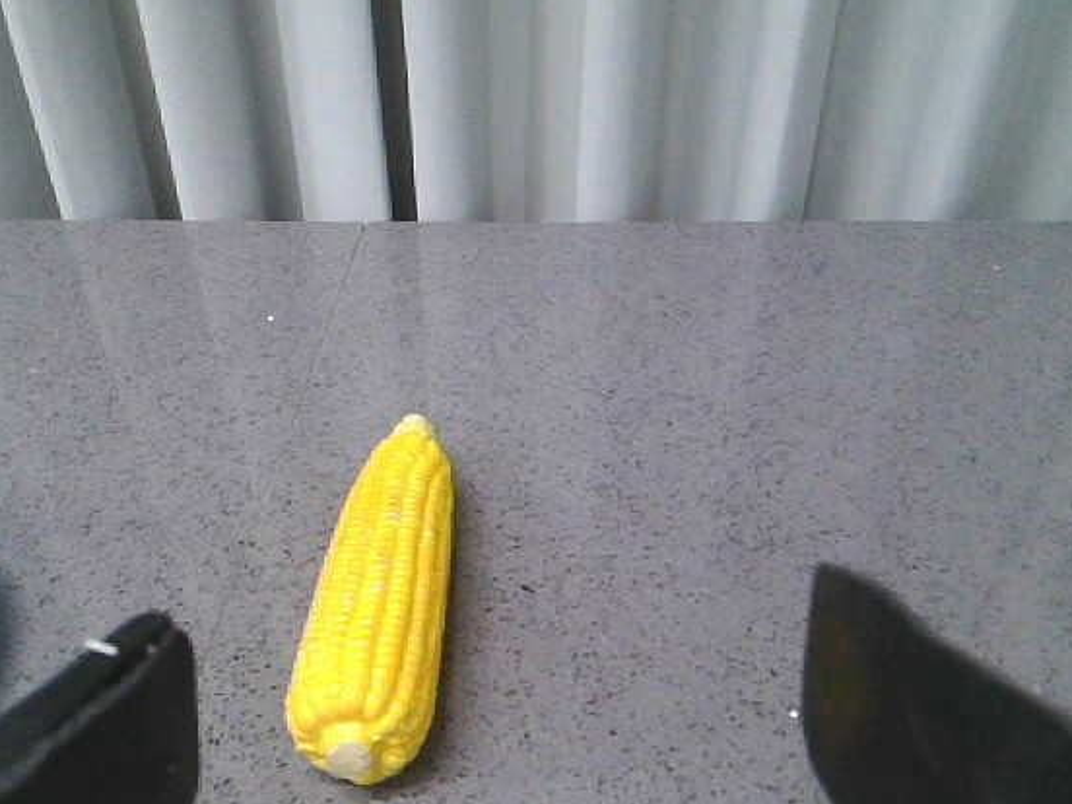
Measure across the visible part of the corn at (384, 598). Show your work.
Real size ~ 4.6 cm
Edges: (320, 582), (444, 614)
Size in the image = sqrt((444 - 320)**2 + (614 - 582)**2) = 128 px
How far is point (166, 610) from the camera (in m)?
0.391
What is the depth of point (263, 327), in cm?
57.7
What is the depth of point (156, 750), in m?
0.104
